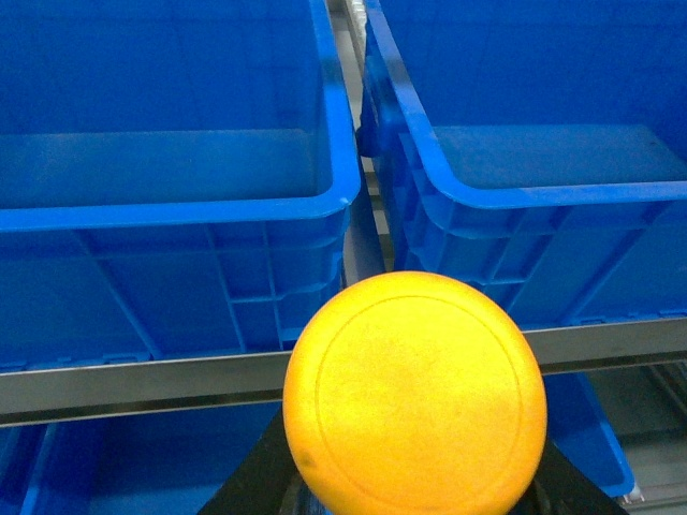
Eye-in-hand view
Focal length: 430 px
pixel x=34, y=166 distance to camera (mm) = 475
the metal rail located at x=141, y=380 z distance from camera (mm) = 310
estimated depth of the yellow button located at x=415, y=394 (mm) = 64
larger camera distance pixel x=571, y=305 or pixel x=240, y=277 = pixel x=571, y=305
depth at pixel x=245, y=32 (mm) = 438
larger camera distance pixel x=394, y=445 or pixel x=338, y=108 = pixel x=338, y=108
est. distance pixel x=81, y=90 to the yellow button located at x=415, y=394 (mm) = 552
